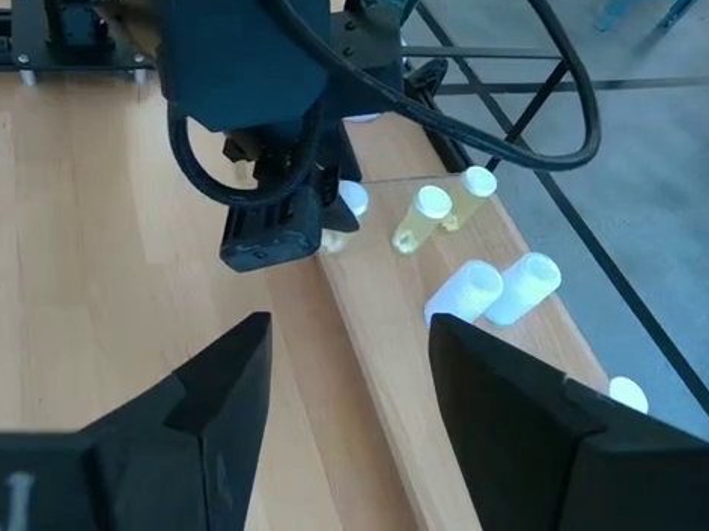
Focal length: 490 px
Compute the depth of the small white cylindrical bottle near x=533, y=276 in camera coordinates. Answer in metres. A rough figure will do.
Around 0.35 m.
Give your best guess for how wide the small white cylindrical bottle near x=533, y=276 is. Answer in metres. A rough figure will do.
Around 0.03 m.
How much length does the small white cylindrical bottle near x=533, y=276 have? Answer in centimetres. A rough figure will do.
Around 7 cm.
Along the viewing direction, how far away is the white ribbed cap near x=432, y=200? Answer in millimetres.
Around 365 mm.
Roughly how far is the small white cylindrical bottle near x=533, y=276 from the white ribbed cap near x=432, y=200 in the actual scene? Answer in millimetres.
Around 89 mm.
